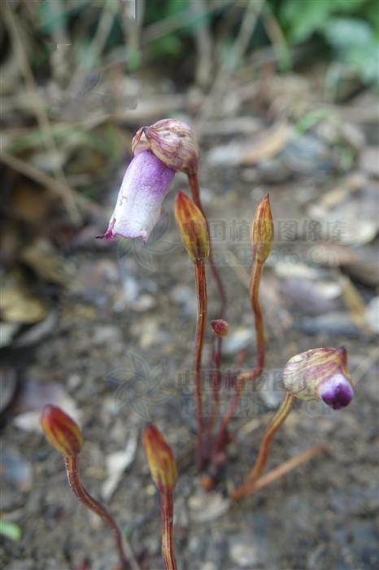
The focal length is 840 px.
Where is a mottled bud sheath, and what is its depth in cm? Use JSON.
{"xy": [320, 376], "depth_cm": 26.2}
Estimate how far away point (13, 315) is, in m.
0.423
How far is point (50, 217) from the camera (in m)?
0.507
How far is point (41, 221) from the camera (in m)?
0.499
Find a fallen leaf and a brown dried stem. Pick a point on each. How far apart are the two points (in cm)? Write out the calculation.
Fallen leaf: at (119, 465), depth ≈ 37.2 cm
Brown dried stem: at (264, 448), depth ≈ 31.3 cm
Offset in the image plane ≈ 6.2 cm
Depth offset = 37.2 - 31.3 = 5.9 cm
Total distance = √(offset in the image plane² + depth offset²) = √(6.2² + 5.9²) = 8.6 cm
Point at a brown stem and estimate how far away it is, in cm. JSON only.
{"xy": [198, 348], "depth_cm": 29.8}
